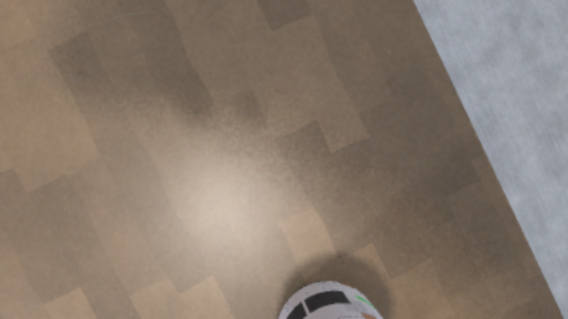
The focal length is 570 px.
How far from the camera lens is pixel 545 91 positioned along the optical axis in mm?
1137

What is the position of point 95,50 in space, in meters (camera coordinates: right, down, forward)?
(-0.118, -0.068, 0.350)

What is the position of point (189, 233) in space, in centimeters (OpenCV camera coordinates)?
(-6.1, 4.7, 36.5)

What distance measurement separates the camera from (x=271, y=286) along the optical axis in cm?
37.4

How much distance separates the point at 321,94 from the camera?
36.8 centimetres

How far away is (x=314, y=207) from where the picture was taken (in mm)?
373

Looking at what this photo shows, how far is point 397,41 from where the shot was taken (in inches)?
14.58

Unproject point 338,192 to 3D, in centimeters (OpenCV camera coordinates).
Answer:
(3.5, 2.1, 37.4)

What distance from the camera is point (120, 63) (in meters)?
0.352

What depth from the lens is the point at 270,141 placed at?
1.202 feet

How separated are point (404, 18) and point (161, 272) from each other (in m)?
0.224

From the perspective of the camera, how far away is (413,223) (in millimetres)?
381

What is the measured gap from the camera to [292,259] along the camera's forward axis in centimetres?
37.4
